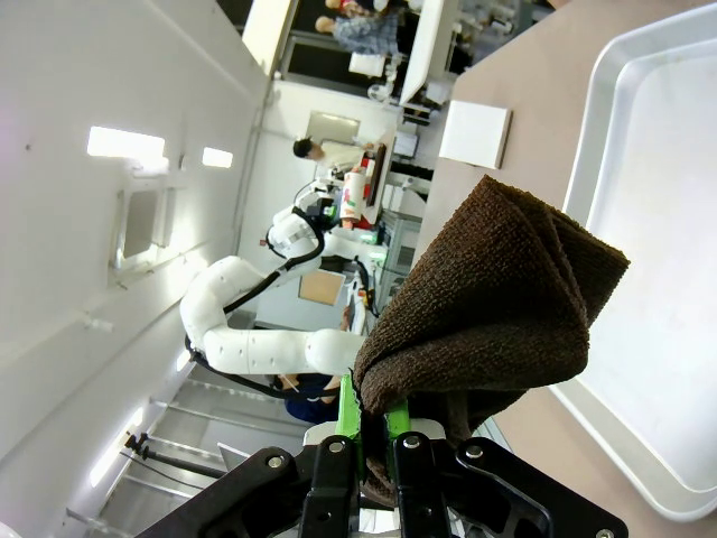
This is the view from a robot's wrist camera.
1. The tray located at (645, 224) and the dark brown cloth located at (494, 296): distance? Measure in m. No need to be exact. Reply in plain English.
Best guess: 0.3 metres.
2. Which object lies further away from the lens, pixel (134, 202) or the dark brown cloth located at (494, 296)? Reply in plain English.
It's pixel (134, 202).
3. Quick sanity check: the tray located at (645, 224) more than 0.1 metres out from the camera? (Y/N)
Y.
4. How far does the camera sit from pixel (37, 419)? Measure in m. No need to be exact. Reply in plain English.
About 1.8 metres from the camera.
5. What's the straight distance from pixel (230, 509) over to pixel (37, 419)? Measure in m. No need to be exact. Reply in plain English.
Just about 2.6 metres.
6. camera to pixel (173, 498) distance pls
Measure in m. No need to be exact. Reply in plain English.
That's 2.8 metres.
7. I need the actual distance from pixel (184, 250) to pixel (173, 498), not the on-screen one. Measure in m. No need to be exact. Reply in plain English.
Straight line: 2.5 metres.
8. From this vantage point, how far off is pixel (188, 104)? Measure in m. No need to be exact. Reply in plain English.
3.3 metres from the camera.
